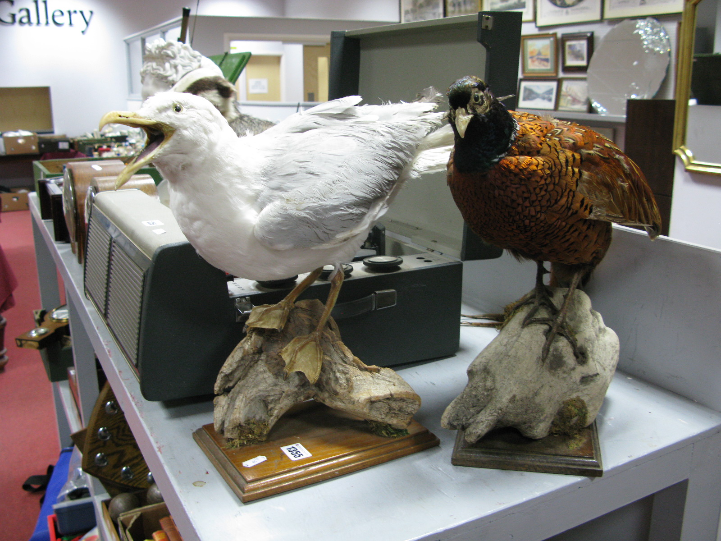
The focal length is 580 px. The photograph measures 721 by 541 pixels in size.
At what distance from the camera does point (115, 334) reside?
112cm

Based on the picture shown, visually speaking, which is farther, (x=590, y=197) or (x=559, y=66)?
(x=559, y=66)

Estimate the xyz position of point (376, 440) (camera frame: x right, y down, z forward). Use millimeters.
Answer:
(24, 267, 911)

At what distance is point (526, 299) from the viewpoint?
0.97m

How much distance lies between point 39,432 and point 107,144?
1.85 m

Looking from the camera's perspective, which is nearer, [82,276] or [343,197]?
[343,197]

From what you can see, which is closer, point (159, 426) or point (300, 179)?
point (300, 179)

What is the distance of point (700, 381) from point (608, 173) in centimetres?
50

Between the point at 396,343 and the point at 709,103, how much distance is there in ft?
5.53

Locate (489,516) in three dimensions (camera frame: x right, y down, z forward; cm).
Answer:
(17, 33, 77)

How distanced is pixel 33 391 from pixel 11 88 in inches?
196

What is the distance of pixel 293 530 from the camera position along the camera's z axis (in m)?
0.74

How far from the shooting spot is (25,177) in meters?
6.39

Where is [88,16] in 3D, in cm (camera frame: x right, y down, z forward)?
(-301, -281, 642)

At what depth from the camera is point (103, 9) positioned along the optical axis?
646cm

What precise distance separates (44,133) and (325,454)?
6.92m

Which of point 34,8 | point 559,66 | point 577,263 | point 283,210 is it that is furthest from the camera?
point 34,8

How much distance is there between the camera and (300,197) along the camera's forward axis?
760 millimetres

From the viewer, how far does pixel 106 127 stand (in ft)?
14.2

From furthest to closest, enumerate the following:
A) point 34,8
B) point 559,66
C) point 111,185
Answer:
point 34,8 → point 559,66 → point 111,185

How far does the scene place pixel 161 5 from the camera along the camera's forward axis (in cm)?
667

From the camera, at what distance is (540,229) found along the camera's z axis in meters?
0.78

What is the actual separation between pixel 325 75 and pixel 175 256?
250 inches
